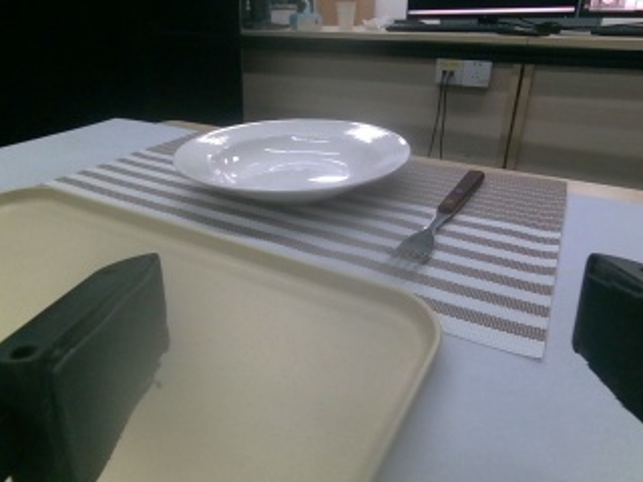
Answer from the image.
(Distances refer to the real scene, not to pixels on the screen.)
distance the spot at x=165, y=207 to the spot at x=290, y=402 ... 24.1 cm
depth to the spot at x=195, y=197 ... 38.7 cm
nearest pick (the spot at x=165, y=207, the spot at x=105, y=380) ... the spot at x=105, y=380
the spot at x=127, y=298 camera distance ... 7.5 cm
